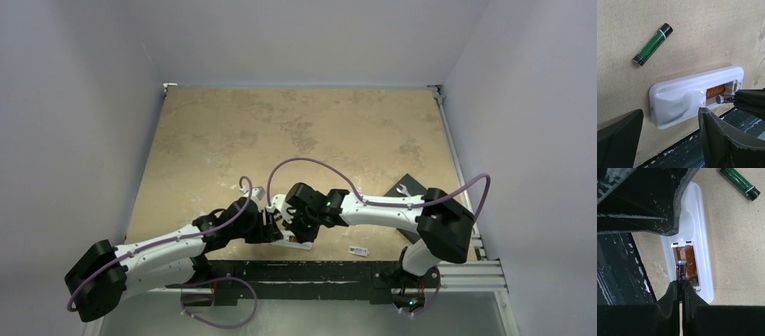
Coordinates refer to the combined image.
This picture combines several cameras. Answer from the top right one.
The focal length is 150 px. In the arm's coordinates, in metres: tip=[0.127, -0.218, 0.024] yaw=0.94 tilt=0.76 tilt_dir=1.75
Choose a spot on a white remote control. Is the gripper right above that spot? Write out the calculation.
White remote control: pixel (683, 99)
Going straight down, the gripper lands at: (672, 109)
Gap right in the picture ≈ 0.012 m
Gap up in the picture ≈ 0.009 m
Picture right, in the arm's axes = (cos(yaw), sin(yaw)) = (cos(0.94), sin(0.94)) = (0.590, 0.808)
Picture up, in the arm's axes = (-sin(yaw), cos(yaw)) = (-0.808, 0.590)
Move = gap right * picture right + gap up * picture up = 0.012 * (0.590, 0.808) + 0.009 * (-0.808, 0.590) = (0.000, 0.015) m
Goal = tip + move = (0.127, -0.218) + (0.000, 0.015) = (0.127, -0.203) m
Distance to move = sqrt(0.000^2 + 0.015^2) = 0.015 m
Lined up (within 0.02 m)? 0.015 < 0.02, so yes
